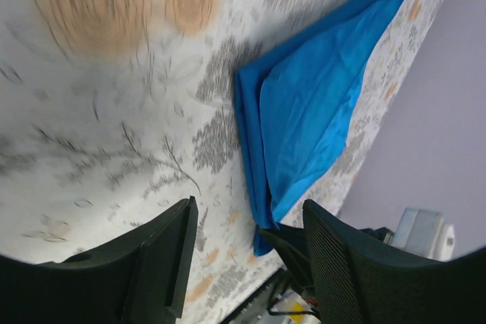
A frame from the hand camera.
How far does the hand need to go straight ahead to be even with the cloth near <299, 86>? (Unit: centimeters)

11 centimeters

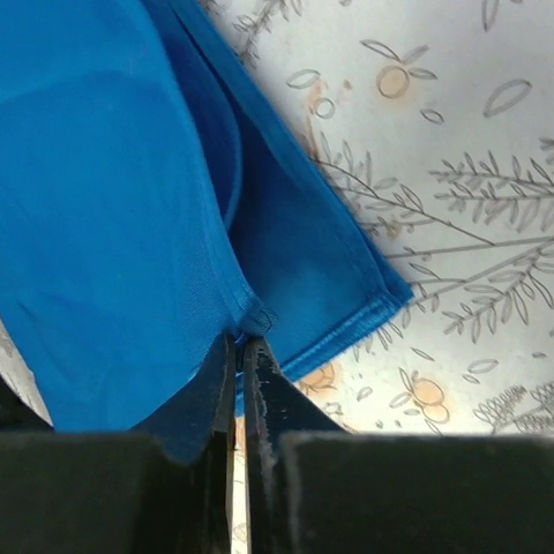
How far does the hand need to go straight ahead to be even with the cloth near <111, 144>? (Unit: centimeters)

11 centimeters

